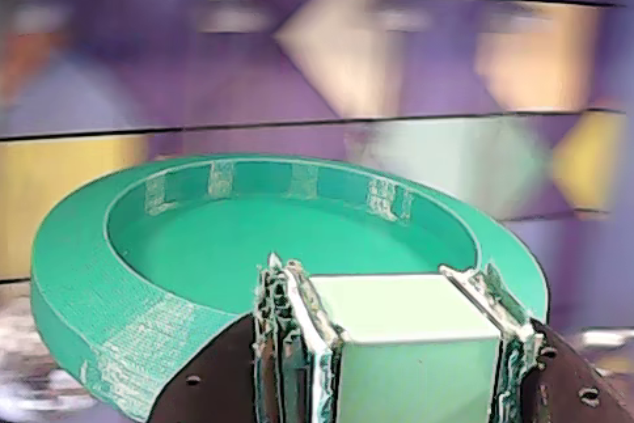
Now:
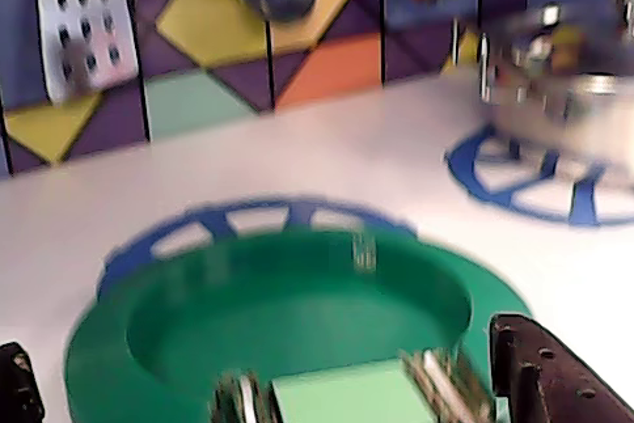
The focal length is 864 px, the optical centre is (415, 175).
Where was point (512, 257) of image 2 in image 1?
out of view
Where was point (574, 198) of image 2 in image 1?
out of view
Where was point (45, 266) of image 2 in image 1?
out of view
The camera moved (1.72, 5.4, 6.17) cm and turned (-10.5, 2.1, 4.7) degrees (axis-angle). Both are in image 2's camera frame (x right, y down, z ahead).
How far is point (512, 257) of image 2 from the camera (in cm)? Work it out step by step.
Match in image 1: out of view, so can't triangulate
Estimated depth ~ 23.2 cm
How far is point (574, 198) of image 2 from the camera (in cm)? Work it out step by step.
Match in image 1: out of view, so can't triangulate
Estimated depth ~ 27.0 cm
